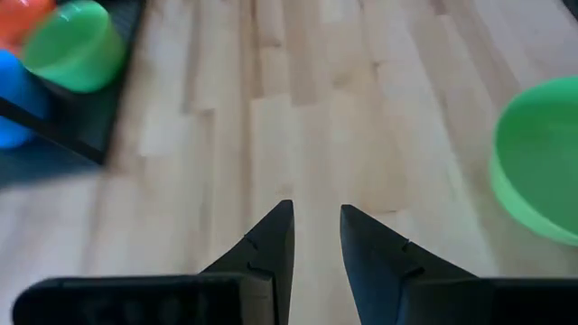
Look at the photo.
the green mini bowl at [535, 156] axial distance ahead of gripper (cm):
11.8
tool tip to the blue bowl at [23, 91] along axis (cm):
26.3
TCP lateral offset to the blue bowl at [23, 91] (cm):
left by 33.7
